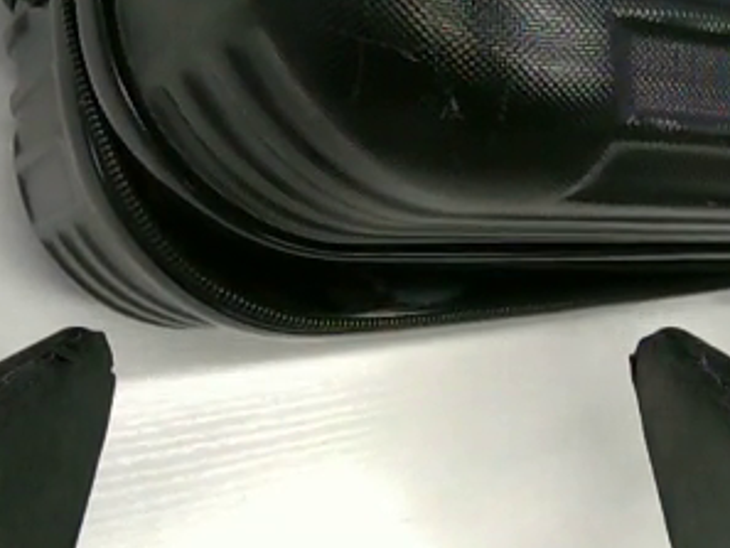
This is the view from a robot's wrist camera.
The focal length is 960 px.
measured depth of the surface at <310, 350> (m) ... 0.371
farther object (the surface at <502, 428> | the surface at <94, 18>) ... surface at <502, 428>
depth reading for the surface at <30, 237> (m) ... 0.318
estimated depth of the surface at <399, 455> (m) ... 0.389
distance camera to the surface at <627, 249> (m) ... 0.265
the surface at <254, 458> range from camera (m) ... 0.355
